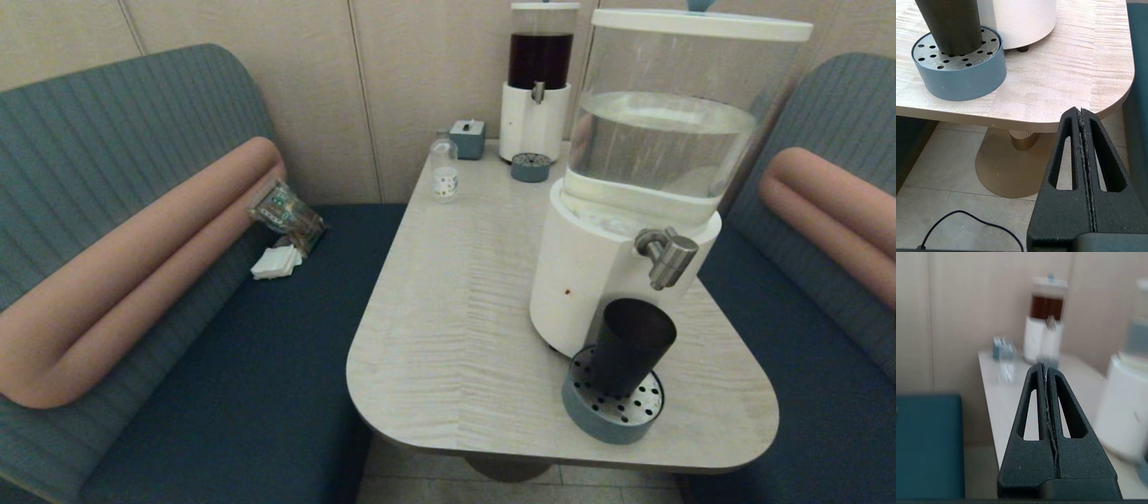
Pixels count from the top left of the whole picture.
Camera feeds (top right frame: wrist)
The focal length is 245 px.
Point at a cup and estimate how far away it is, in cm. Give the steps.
Position in the image: (947, 18)
Edges: (926, 24), (979, 15)
Apparent span = sqrt((979 - 926)^2 + (24 - 15)^2) = 54 px
True span: about 6.3 cm
Depth = focal length * true span / apparent span = 245 * 6.3 / 54 = 28.6 cm
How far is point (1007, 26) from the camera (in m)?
0.37
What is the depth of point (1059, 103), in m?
0.34
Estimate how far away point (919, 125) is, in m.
1.07
